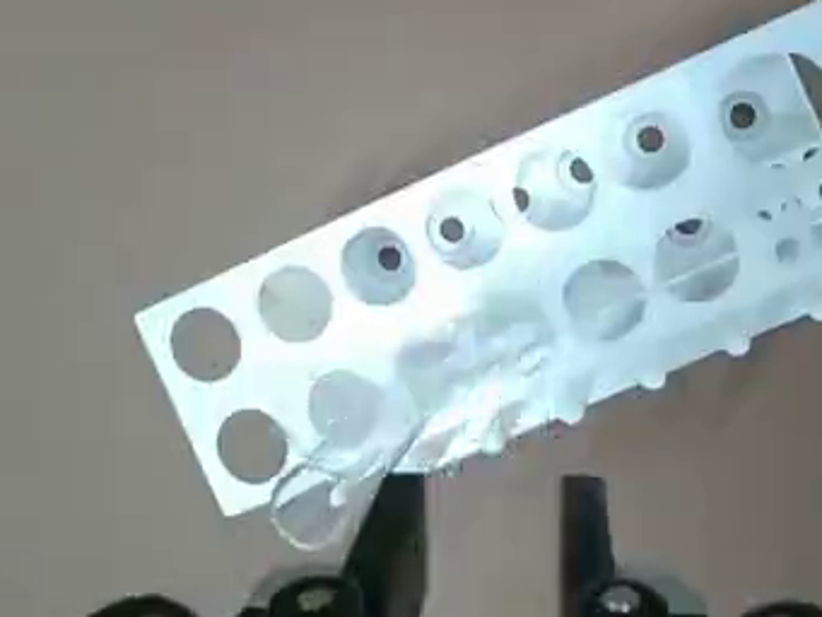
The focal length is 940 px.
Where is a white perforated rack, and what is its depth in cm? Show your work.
Position in the image: (702, 208)
Edge pixels: (477, 157), (589, 402)
Apparent span = √((589 − 477)² + (402 − 157)²) = 269 px
Physical span ≈ 7.7 cm
Depth = focal length × physical span / apparent span = 940 × 7.7 / 269 = 26.9 cm
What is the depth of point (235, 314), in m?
0.278
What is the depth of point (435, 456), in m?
0.273
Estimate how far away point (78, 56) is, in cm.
37.6
